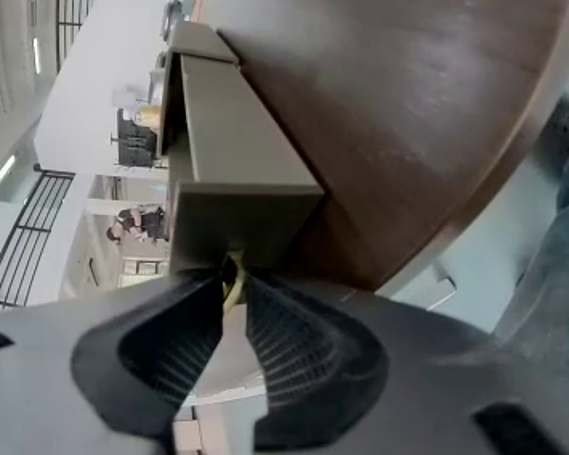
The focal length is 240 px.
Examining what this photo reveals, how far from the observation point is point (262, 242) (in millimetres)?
116

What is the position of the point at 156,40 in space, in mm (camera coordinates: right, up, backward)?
(-1691, 2476, -2310)

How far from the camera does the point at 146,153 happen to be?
135.79 inches

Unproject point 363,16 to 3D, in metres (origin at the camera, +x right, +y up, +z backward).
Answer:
(0.031, 0.069, -0.063)

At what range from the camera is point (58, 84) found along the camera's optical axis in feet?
7.39

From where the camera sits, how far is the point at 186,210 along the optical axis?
8.8 cm

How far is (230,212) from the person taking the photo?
0.313ft

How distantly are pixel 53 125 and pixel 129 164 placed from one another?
1570 millimetres

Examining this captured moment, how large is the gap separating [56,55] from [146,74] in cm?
280.2

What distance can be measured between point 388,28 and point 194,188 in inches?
3.32

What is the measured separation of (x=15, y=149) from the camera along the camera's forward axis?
9.667ft

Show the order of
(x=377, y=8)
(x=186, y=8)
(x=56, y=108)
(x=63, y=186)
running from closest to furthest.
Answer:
(x=377, y=8)
(x=186, y=8)
(x=56, y=108)
(x=63, y=186)

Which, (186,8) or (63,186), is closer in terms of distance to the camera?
(186,8)

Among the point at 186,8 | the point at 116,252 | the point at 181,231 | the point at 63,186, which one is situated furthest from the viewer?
the point at 116,252

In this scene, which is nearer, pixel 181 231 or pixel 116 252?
pixel 181 231

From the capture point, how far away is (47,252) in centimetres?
290.1

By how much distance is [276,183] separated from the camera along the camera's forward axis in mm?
97

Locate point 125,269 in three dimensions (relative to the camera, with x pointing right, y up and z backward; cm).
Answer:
(-373.4, -122.6, -523.3)

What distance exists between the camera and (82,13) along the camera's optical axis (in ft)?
7.48

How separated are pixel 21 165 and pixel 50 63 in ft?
7.93

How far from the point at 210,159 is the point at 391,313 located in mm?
85

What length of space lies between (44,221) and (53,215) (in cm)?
21.4
